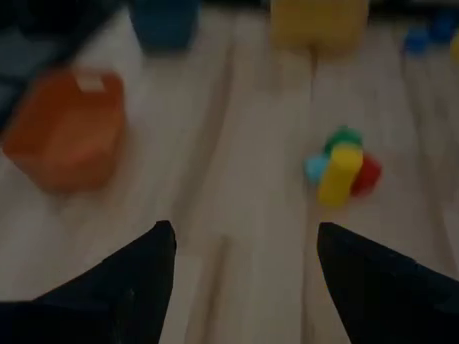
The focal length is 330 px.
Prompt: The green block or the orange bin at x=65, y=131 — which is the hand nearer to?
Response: Go with the green block.

